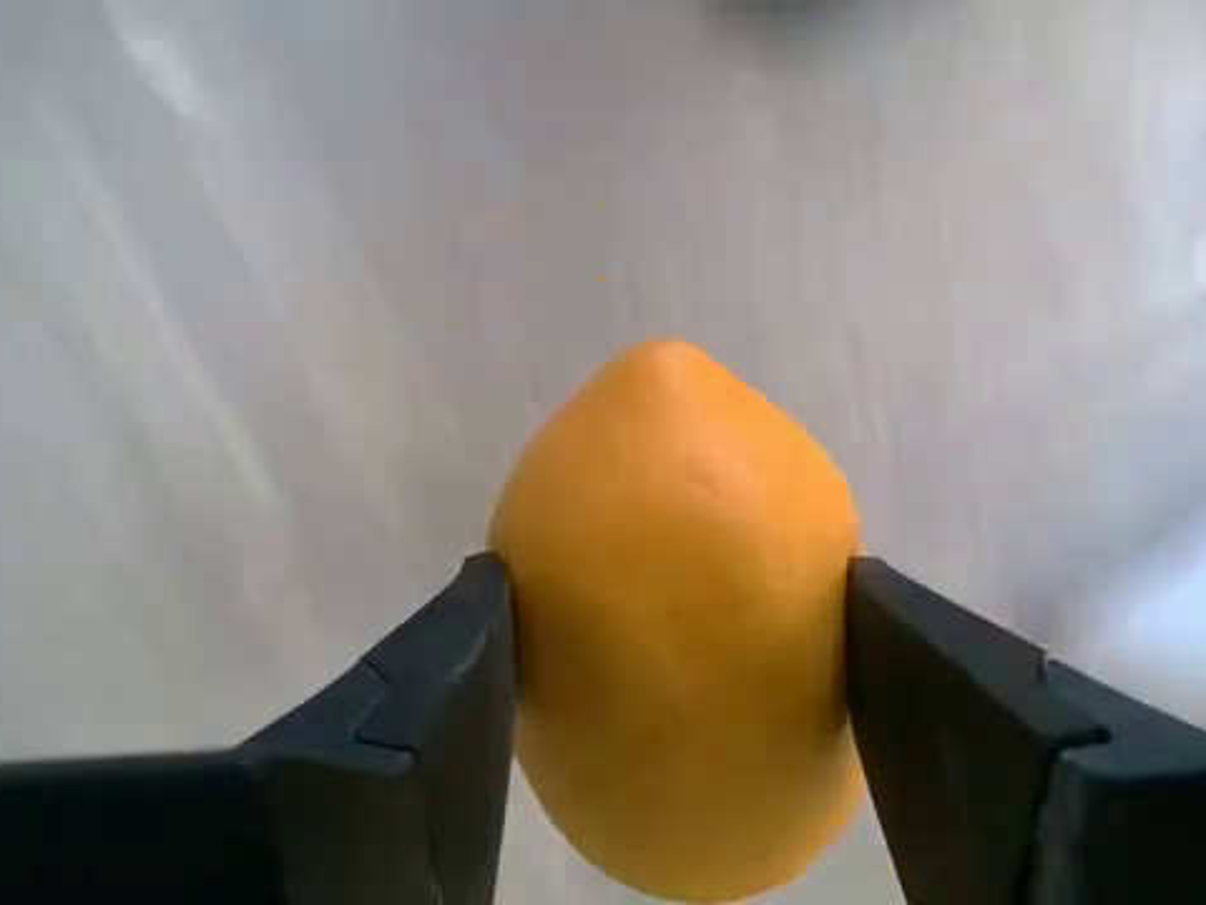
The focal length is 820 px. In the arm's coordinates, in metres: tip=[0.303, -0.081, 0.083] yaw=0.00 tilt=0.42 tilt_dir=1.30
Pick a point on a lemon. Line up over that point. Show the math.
Lemon: at (677, 617)
Where the gripper would land: (699, 591)
Gap right in the image: about -0.007 m
Gap up in the image: about -0.001 m
Image right, in the arm's axes = (cos(yaw), sin(yaw)) = (cos(0.00), sin(0.00)) = (1.000, 0.000)
Image up, in the arm's axes = (-sin(yaw), cos(yaw)) = (0.000, 1.000)
Move = gap right * image right + gap up * image up = -0.007 * (1.000, 0.000) + (-0.001) * (0.000, 1.000) = (-0.007, -0.001) m
Target = tip + move = (0.303, -0.081) + (-0.007, -0.001) = (0.296, -0.082) m
Length of the move = sqrt((-0.007)^2 + (-0.001)^2) = 0.007 m
Already lined up (within 0.02 m)? 0.007 < 0.02, so yes
